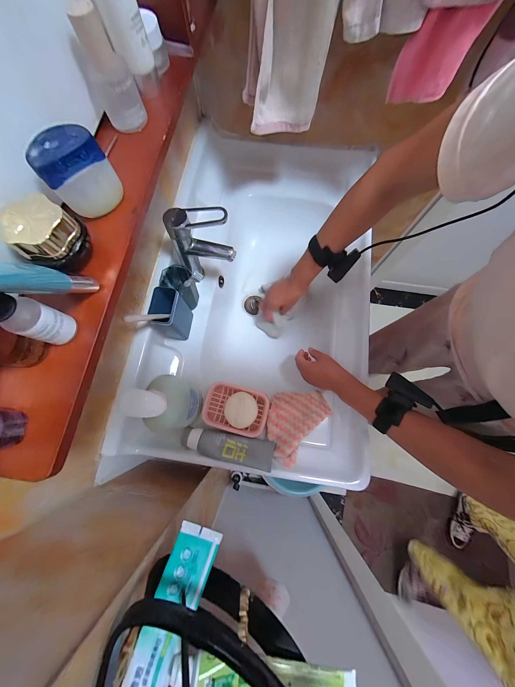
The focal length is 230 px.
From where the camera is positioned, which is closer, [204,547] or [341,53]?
[204,547]

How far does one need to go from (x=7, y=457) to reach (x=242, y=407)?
0.305 m

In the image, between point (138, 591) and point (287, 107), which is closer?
point (138, 591)

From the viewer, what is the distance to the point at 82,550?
24.3cm

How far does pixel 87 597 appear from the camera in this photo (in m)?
0.189

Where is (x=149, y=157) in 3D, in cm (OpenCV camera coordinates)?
(-12.4, -21.3, 26.0)

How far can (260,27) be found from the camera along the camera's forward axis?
1.148 ft

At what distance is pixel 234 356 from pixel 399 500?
114.9 centimetres

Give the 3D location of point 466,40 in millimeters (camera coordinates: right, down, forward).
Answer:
(292, -422, 316)

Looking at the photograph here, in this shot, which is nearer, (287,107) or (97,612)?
(97,612)

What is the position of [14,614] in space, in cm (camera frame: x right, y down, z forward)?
(-18.1, 20.2, 16.9)

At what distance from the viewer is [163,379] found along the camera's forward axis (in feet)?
1.144

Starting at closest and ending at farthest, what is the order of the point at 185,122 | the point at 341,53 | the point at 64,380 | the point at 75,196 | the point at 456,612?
the point at 75,196, the point at 64,380, the point at 341,53, the point at 185,122, the point at 456,612

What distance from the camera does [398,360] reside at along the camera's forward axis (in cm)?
67.9

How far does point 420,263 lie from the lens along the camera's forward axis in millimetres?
1150

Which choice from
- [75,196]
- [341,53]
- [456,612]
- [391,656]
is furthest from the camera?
[456,612]

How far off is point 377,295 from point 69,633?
1.541m

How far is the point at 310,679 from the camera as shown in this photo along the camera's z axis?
8.30 inches

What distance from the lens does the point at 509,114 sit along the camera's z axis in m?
0.177

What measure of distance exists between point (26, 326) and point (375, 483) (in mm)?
1460

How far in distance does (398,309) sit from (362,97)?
105.7 cm

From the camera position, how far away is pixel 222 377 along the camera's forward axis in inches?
24.30

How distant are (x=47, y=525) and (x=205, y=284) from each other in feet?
1.554
